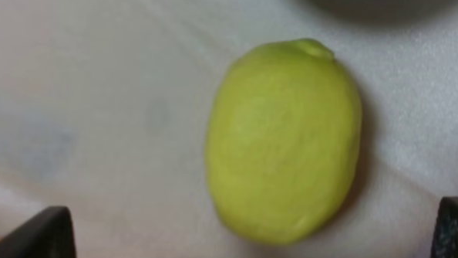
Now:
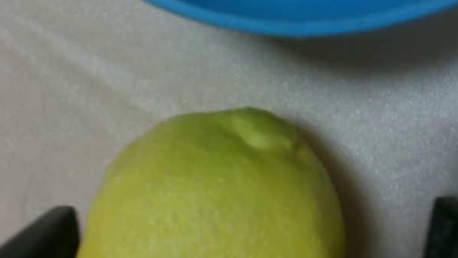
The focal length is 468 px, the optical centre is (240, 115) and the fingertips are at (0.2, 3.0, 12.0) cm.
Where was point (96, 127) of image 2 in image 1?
[202, 63]
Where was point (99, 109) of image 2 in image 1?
[204, 50]
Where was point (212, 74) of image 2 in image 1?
[276, 28]
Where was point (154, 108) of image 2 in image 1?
[239, 50]
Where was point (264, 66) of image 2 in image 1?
[310, 22]
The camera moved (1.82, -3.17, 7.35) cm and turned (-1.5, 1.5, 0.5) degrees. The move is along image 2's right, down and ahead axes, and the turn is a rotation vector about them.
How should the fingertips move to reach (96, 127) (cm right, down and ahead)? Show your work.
In image 1: (202, 63)
Lens distortion: small
Without the rotation = (202, 63) rotated by (1.5, -1.5, -0.5) degrees = (189, 51)
Parallax in x = 189 - 96 = 93 px
Pixels from centre = 189 - 240 = -51 px
Depth = (focal length × move right - pixels from centre × move ahead) / parallax = (468 × 1.82 - (-51) × 7.35) / 93 = (851.76 - (-374.85)) / 93 = 1226.61 / 93 = 13.2 cm
Right of the camera = (x - centre x) × depth / focal length = (96 - 240) × 13.2 / 468 = -4.1 cm
Down from the camera = (y - centre y) × depth / focal length = (127 - 115) × 13.2 / 468 = 0.3 cm
From the fingertips = (right, down, depth) - fingertips = (-4.1, 0.3, 13.2) - (0.2, 3.0, 12.0) = (-4.3, -2.7, 1.2) cm
If I closed now, would that point be between the fingertips? no
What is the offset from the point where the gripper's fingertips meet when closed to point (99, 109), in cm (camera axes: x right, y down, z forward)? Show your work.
In image 1: (204, 50)
Lens distortion: small
Without the rotation = (204, 50) rotated by (1.5, -1.5, -0.5) degrees = (191, 38)
Parallax in x = 191 - 99 = 92 px
Pixels from centre = 191 - 240 = -49 px
Depth = (focal length × move right - pixels from centre × move ahead) / parallax = (468 × 1.82 - (-49) × 7.35) / 92 = (851.76 - (-360.15)) / 92 = 1211.91 / 92 = 13.2 cm
Right of the camera = (x - centre x) × depth / focal length = (99 - 240) × 13.2 / 468 = -4.0 cm
Down from the camera = (y - centre y) × depth / focal length = (109 - 115) × 13.2 / 468 = -0.2 cm
From the fingertips = (right, down, depth) - fingertips = (-4.0, -0.2, 13.2) - (0.2, 3.0, 12.0) = (-4.2, -3.2, 1.2) cm
If I closed now, would that point be between the fingertips? no
